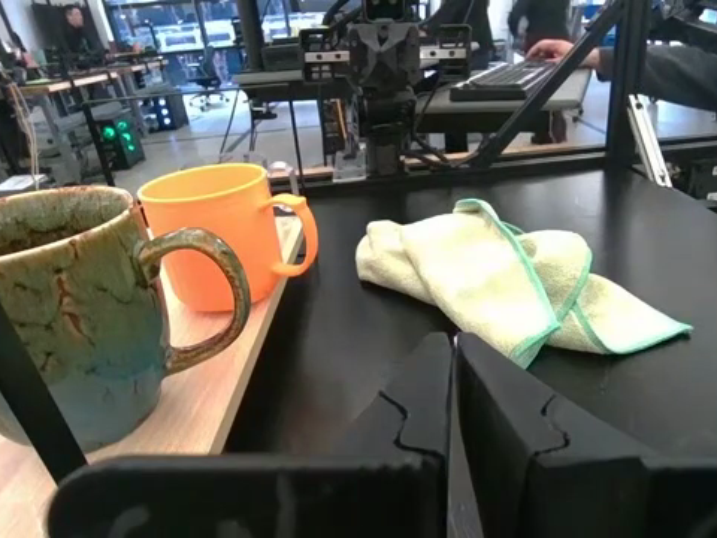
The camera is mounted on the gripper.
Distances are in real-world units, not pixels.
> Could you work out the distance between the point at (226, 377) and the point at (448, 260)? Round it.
0.20m.
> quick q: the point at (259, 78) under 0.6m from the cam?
No.
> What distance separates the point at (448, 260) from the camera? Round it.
0.40m.
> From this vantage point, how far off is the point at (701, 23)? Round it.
0.72m.
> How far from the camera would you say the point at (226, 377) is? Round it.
0.30m.
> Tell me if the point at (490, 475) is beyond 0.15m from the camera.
No.
